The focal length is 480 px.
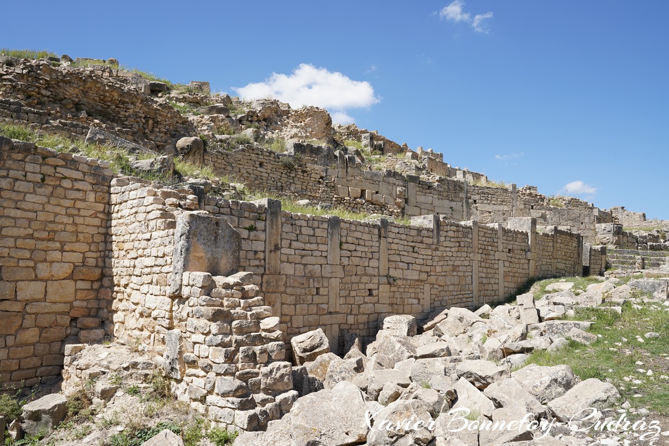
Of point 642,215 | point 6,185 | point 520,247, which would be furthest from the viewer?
point 642,215

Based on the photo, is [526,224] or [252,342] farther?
[526,224]

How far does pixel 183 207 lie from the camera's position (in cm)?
688

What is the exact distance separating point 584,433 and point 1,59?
13.7 meters

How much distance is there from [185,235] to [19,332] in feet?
8.84

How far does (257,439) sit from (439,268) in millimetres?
8386

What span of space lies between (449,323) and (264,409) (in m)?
6.55

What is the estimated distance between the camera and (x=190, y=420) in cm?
542

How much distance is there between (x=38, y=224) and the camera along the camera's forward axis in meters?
6.73

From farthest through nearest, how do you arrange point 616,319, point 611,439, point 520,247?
point 520,247 → point 616,319 → point 611,439

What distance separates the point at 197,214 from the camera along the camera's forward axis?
630 centimetres

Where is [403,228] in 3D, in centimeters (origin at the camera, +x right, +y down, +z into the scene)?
(165, 13, 1147)

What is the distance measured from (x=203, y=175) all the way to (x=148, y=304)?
4.60 meters

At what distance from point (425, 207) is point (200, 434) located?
13995 mm

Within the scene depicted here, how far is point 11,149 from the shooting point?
21.6 ft

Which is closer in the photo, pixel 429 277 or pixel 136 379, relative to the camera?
pixel 136 379

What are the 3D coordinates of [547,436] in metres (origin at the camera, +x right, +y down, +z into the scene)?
(2.26, 2.26, 5.11)

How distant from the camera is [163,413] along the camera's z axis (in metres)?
5.55

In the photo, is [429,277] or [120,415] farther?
[429,277]

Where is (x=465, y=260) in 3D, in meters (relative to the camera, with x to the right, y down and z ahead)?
(3.60, 1.04, 13.29)

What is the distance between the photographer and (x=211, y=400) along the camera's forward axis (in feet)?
17.8

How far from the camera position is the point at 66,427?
5.46 m

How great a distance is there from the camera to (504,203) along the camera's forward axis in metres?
21.7
